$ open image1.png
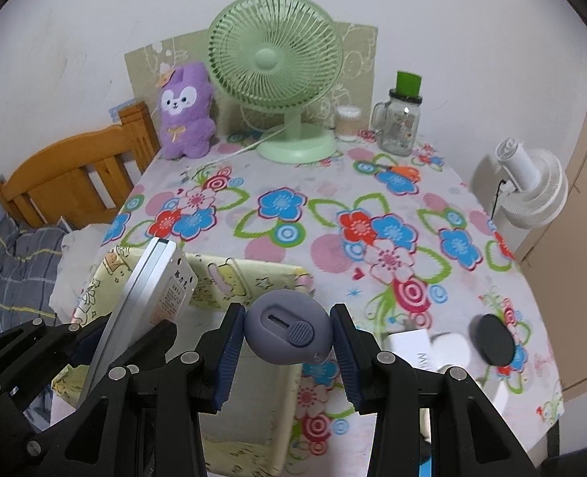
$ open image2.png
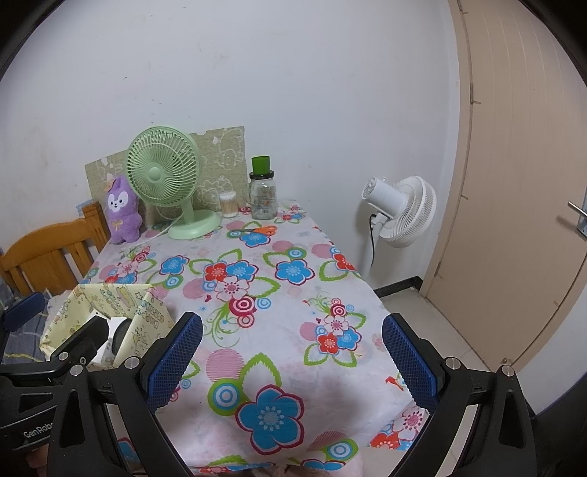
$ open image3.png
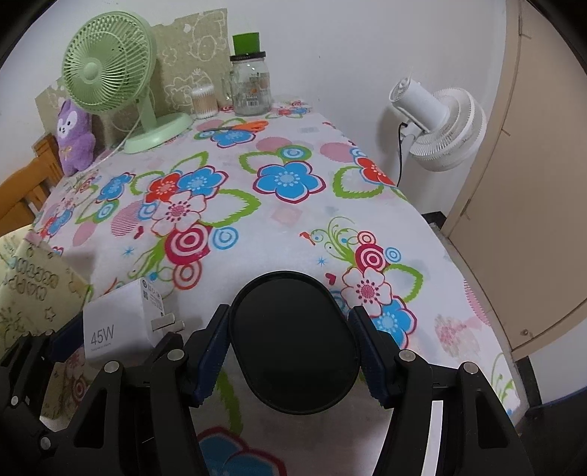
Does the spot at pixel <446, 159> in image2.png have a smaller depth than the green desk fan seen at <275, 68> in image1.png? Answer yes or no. No.
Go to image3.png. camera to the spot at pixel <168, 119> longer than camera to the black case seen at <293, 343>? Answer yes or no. Yes.
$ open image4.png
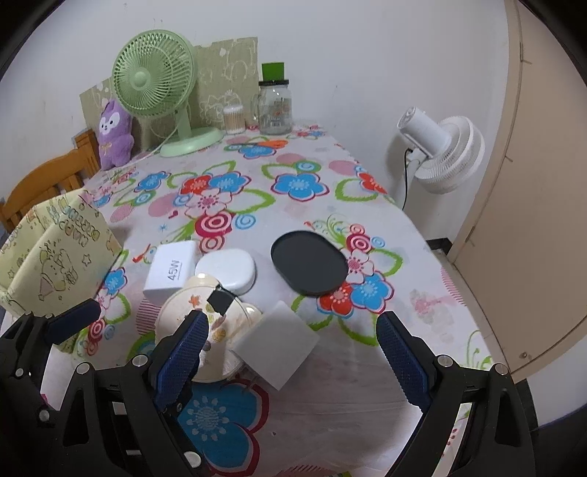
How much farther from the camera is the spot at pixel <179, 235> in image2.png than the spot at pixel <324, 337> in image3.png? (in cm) 50.3 centimetres.
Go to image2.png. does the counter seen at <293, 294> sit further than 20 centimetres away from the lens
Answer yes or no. Yes.
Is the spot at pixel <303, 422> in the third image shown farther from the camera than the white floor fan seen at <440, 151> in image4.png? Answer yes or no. No.
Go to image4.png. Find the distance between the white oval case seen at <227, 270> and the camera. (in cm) 18.7 centimetres.
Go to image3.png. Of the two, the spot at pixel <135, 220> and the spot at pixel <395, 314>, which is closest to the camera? The spot at pixel <395, 314>.
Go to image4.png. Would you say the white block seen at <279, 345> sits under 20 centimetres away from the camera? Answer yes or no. Yes.
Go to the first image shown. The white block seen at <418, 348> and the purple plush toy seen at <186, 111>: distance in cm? 56.3 centimetres.
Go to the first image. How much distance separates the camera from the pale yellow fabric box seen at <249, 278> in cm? 19.6 centimetres.
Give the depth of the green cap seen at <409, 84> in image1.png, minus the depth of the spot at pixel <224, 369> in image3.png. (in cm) 25.4 centimetres.
